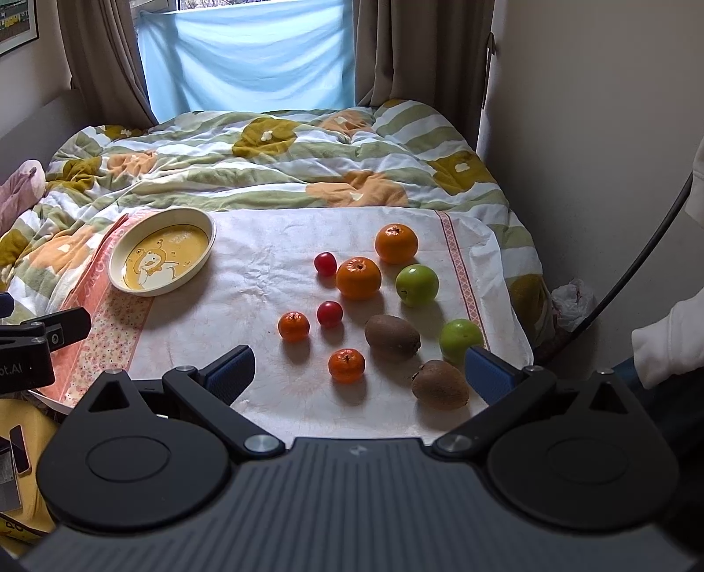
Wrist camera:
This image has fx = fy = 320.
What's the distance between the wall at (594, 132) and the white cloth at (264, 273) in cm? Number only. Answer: 90.9
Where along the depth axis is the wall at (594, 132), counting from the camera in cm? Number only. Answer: 67.2
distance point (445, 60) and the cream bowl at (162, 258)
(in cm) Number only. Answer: 139.0
